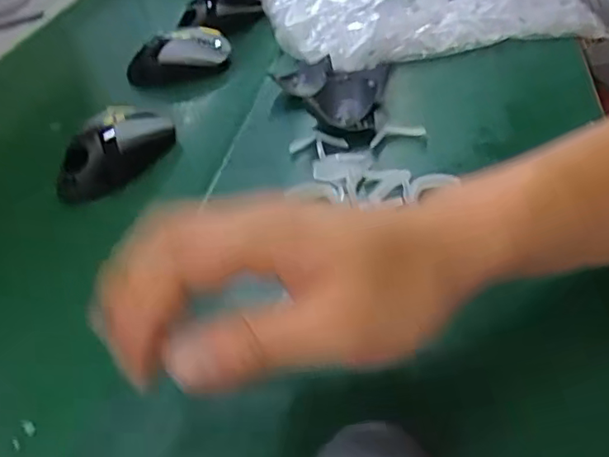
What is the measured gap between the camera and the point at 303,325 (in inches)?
8.98

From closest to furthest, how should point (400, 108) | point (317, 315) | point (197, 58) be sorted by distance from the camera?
point (317, 315) < point (400, 108) < point (197, 58)

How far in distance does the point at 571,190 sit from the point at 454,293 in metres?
0.082

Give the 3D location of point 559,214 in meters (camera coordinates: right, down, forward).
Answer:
(0.118, -0.007, 0.271)

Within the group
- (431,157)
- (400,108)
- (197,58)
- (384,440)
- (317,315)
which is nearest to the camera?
(317,315)

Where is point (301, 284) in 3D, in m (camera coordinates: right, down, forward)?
(-0.001, 0.022, 0.227)

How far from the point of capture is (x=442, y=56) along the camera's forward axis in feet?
1.885

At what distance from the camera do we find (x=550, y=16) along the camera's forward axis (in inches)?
22.85

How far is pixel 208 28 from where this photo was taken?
24.88 inches

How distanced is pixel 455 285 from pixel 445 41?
0.398 meters

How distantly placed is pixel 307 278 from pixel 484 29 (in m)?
0.450

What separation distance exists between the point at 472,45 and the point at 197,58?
0.920 ft

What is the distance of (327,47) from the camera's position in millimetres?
556

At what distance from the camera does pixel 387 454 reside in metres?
0.250

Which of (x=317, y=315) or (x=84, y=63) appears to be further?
(x=84, y=63)

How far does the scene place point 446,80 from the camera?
56.4cm

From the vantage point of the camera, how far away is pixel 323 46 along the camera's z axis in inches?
22.01

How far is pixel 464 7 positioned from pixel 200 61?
0.279 metres

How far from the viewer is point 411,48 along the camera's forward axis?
569 millimetres

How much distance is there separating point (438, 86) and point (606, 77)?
455mm

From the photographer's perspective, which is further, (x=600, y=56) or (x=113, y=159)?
(x=600, y=56)

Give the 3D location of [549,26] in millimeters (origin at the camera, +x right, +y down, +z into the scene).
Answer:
(241, -198, 574)

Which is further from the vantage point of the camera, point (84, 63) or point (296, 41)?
point (84, 63)
